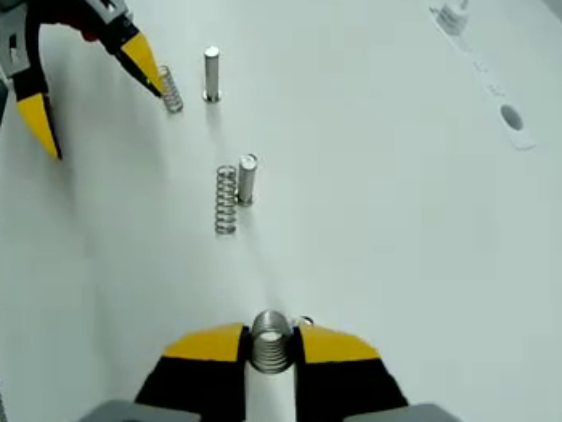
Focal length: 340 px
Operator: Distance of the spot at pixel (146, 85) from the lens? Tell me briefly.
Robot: Roughly 21.6 cm.
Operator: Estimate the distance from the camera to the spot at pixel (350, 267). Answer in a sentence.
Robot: It's about 25.7 cm away.
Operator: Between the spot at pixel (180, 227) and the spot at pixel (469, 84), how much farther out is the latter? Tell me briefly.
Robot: Something like 11.7 cm.
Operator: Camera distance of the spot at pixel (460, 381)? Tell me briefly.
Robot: 23.1 cm.
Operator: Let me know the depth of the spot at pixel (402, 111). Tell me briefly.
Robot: Estimated at 32.6 cm.
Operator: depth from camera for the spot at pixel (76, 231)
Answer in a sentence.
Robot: It's 23.3 cm away.
